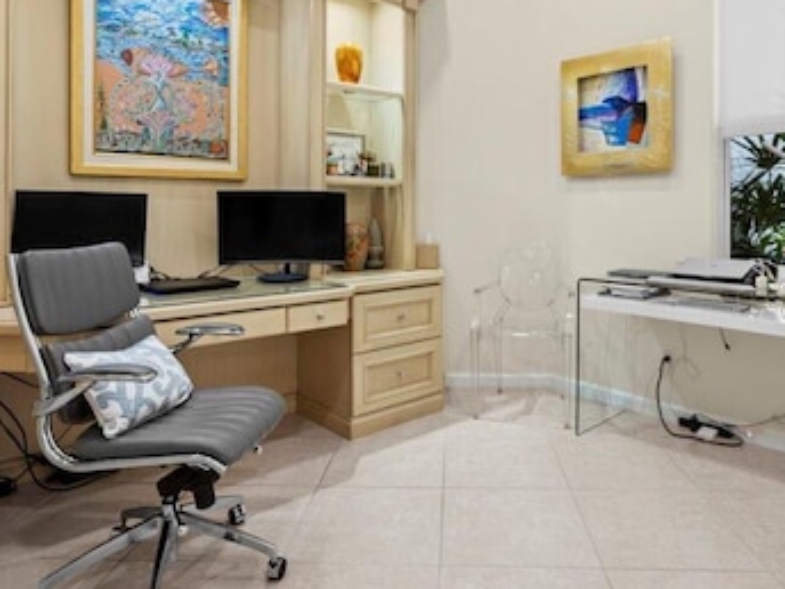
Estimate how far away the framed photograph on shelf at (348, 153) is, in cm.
374.7
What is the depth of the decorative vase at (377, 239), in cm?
390.4
